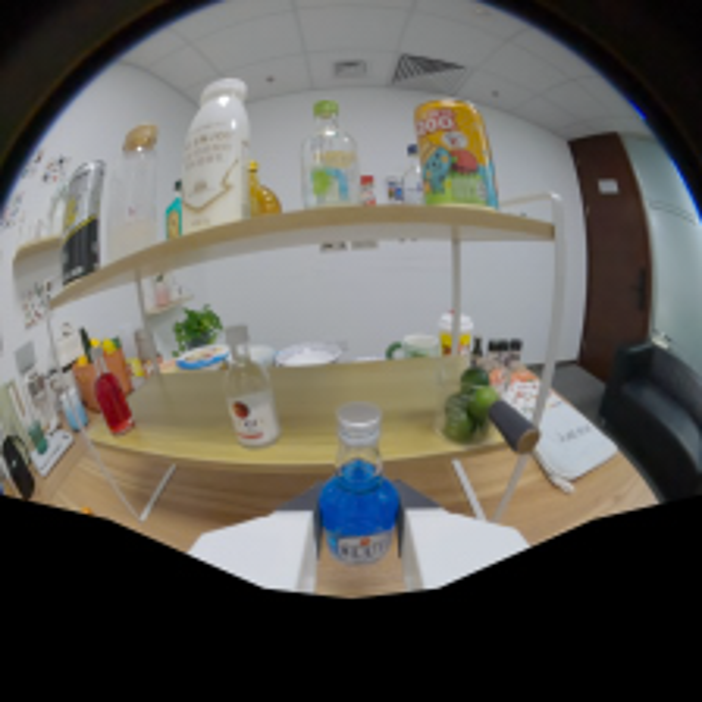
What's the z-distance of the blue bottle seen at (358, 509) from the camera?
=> 9.4 centimetres
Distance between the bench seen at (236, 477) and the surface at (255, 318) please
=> 180.9 centimetres
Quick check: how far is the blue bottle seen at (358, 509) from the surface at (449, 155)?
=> 20.1 centimetres
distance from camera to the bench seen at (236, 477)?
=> 37.2 centimetres
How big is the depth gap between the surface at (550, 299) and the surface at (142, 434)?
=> 179.9 centimetres
